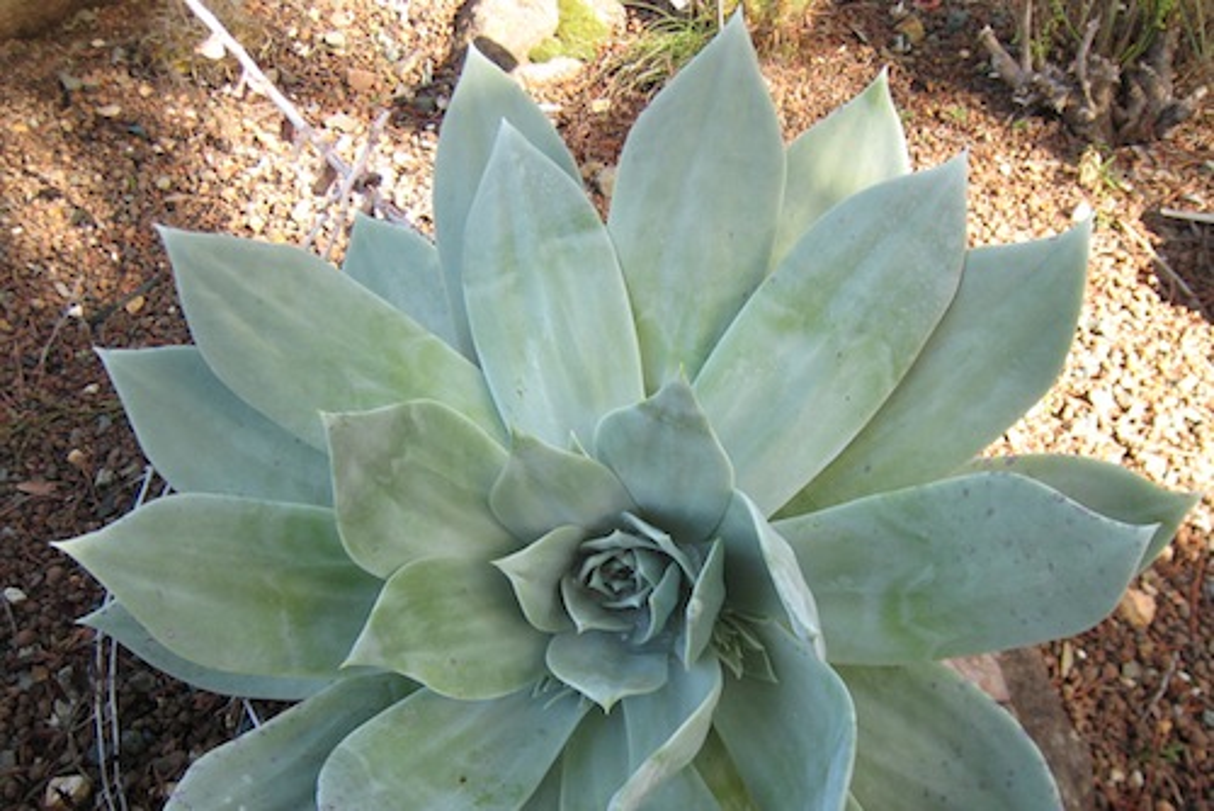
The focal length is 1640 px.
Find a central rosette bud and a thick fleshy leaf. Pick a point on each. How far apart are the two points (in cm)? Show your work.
Central rosette bud: at (622, 545), depth ≈ 60.8 cm
Thick fleshy leaf: at (960, 566), depth ≈ 57.4 cm
Difference in the image plane ≈ 11.8 cm
Depth difference = 60.8 - 57.4 = 3.4 cm
Total distance = √(difference in the image plane² + depth difference²) = √(11.8² + 3.4²) = 12.3 cm
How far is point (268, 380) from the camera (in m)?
0.634
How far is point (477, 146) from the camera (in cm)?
68.0
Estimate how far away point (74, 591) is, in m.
0.875
